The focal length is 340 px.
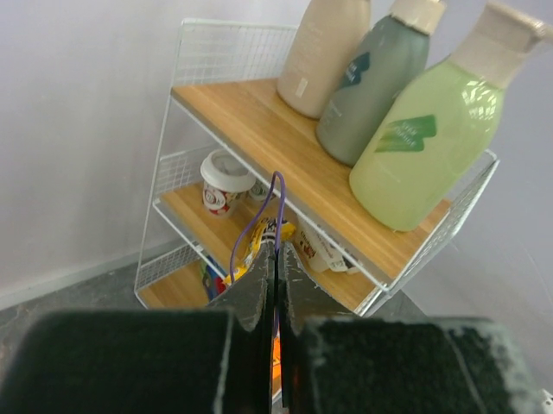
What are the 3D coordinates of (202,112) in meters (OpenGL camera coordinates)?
(-0.080, 0.097, -0.342)

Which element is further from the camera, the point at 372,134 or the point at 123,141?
the point at 123,141

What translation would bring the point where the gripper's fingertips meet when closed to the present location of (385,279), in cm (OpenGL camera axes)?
(8.5, -3.8, -12.0)

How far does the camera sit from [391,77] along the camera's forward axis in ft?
1.005

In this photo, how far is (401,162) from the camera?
280mm

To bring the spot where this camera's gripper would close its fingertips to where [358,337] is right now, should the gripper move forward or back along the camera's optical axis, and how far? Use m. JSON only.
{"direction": "back", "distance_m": 0.117}

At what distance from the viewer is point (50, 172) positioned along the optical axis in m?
0.454

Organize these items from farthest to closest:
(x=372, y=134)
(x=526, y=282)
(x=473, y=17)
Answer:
(x=526, y=282) > (x=473, y=17) > (x=372, y=134)

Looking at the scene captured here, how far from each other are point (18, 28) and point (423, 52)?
0.389 metres

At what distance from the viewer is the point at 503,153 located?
67.3cm

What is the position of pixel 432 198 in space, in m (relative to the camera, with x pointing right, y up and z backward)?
(0.128, 0.008, -0.287)

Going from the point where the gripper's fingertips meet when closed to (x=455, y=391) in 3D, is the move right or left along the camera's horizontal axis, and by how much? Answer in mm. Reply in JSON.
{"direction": "right", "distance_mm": 18}

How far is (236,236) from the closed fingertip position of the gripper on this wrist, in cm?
31.6

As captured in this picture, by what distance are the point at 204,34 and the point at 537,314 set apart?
82.3 centimetres

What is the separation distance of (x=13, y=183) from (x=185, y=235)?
0.229 m

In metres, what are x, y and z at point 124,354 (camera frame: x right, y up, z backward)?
(-0.015, -0.014, -0.031)

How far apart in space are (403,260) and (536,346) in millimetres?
662

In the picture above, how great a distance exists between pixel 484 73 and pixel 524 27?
33mm

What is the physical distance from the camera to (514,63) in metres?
0.228

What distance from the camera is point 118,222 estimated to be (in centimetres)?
60.3

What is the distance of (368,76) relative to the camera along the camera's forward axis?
315 millimetres

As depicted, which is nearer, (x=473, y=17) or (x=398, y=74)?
(x=398, y=74)

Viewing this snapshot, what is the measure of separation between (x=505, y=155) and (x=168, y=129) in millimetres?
642

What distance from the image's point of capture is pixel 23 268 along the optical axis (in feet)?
1.748

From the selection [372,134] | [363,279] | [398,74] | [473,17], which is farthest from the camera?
[473,17]

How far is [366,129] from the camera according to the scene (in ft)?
1.098

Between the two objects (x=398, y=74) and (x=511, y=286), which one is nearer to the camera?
(x=398, y=74)
